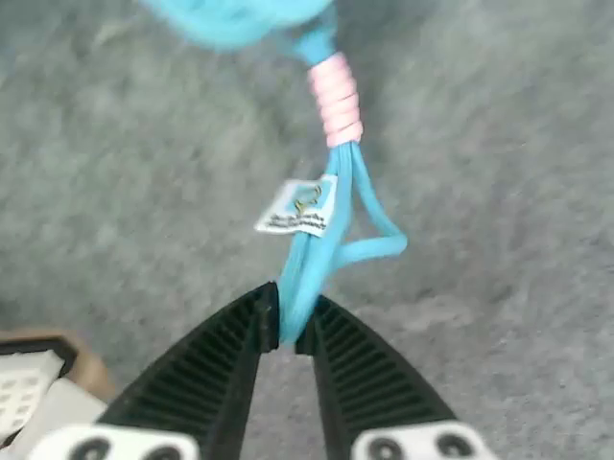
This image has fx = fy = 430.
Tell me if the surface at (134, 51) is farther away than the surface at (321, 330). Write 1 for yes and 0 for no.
1

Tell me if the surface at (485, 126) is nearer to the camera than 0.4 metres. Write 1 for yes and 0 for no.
1

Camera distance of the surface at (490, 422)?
About 0.268 metres

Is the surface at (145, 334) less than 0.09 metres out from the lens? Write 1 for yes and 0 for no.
0

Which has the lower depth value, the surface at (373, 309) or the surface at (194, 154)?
The surface at (194, 154)

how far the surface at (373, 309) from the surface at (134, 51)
About 0.168 metres

